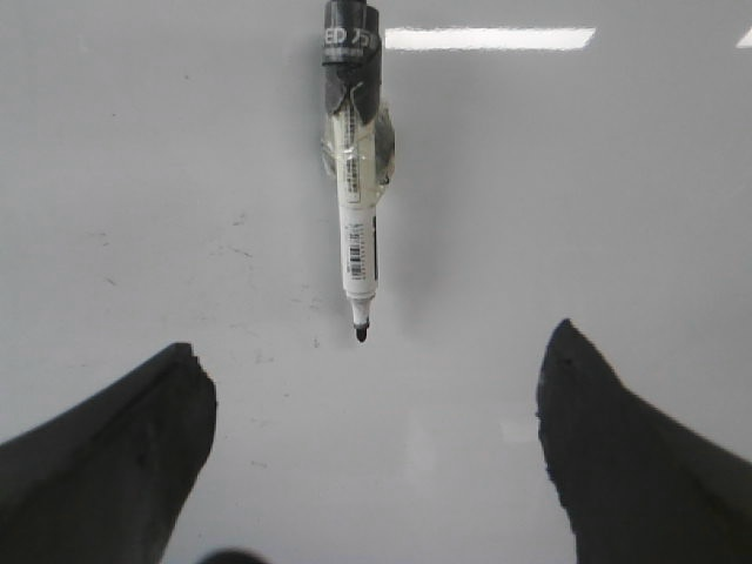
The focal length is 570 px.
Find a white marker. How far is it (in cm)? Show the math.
Position in the image: (358, 225)
Endpoints: (327, 170), (393, 170)
Span in the image = 393 − 327 = 66 px
True span ≈ 2.6 cm
Distance = focal length × true span ÷ span in the image = 570 × 2.6 ÷ 66 = 22.5 cm
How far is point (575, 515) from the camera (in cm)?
9.7
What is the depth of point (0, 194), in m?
0.239
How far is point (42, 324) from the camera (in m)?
0.257
